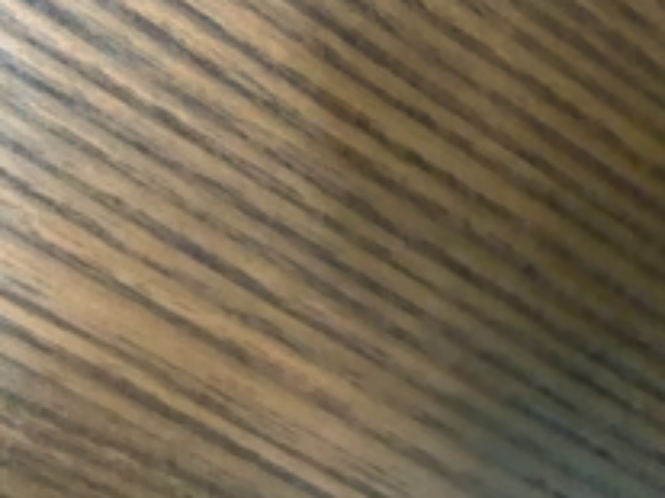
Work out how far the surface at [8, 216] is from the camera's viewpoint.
The surface at [8, 216] sits about 9.3 centimeters away.
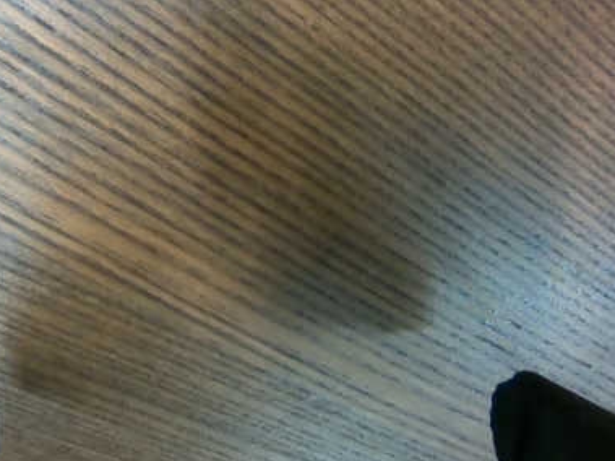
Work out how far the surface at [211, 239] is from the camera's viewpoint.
The surface at [211, 239] sits about 9.9 centimeters away.
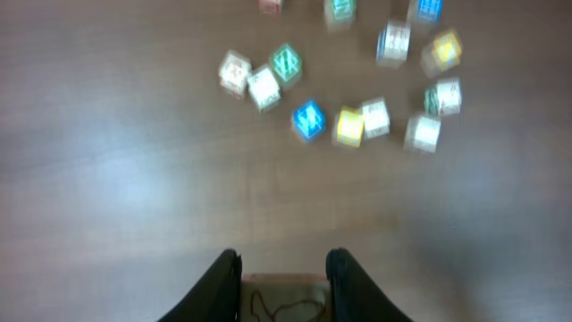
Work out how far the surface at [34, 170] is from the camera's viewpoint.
The surface at [34, 170] sits about 35.2 centimeters away.
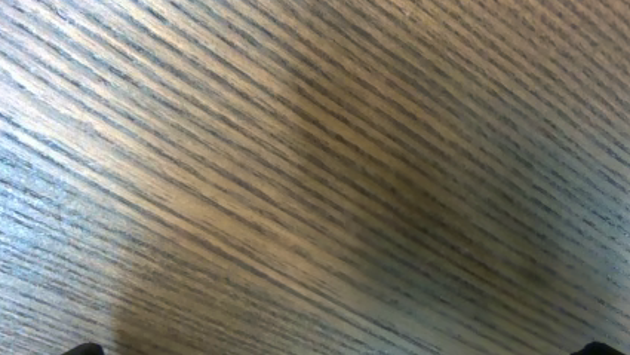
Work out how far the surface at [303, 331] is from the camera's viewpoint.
The surface at [303, 331] sits about 10.5 centimeters away.
